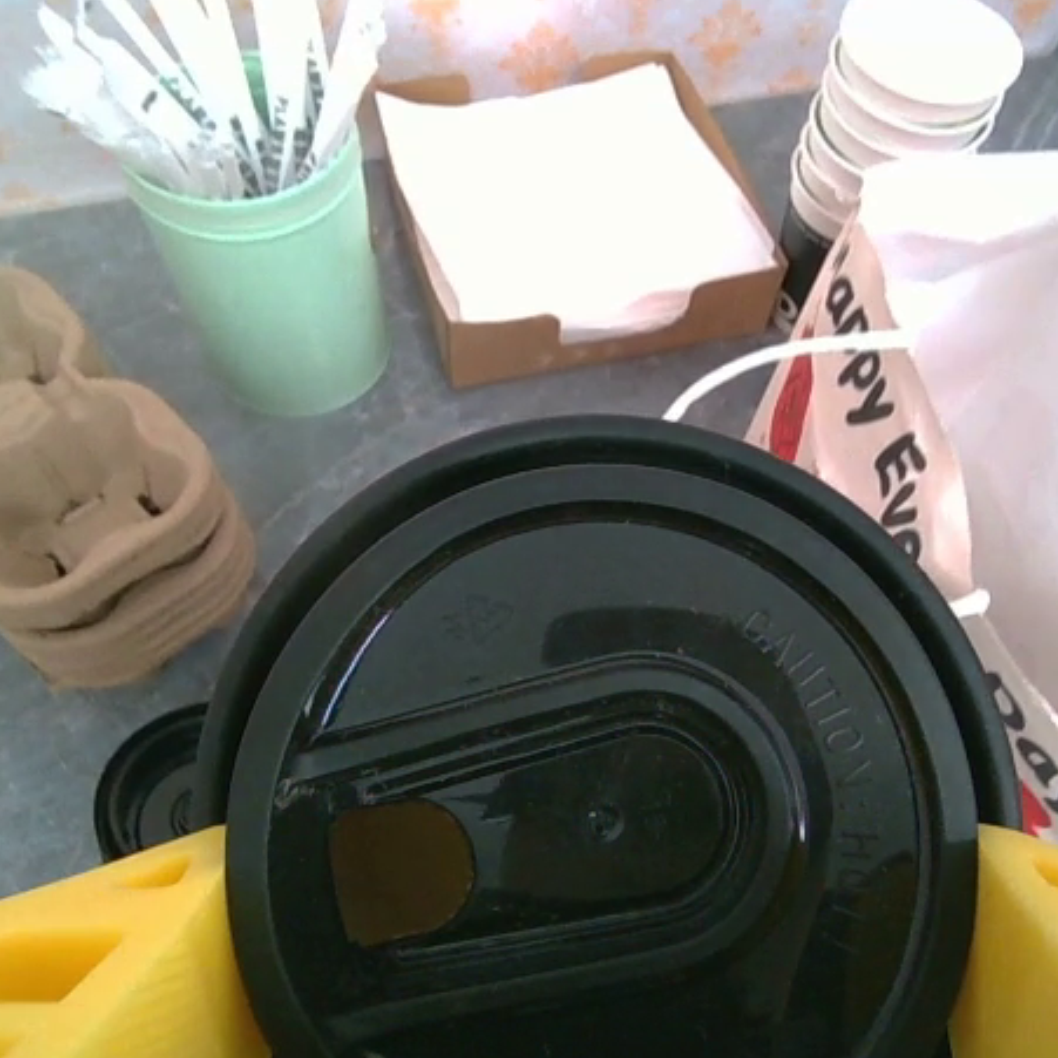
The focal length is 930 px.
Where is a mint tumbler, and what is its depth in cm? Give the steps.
Location: (282, 277)
Edge pixels: (184, 300), (377, 260)
Span in pixels = √((377 − 184)² + (300 − 260)²) = 197 px
Actual span ≈ 9.8 cm
Distance = focal length × actual span ÷ span in pixels = 930 × 9.8 ÷ 197 = 46.3 cm
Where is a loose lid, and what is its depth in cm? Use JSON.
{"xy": [148, 782], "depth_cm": 37.8}
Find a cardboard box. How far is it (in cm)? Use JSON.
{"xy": [564, 324], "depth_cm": 52.3}
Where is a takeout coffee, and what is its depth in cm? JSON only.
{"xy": [601, 782], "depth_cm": 9.1}
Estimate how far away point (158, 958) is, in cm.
6.8
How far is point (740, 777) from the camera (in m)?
0.09
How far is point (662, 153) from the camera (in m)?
0.60
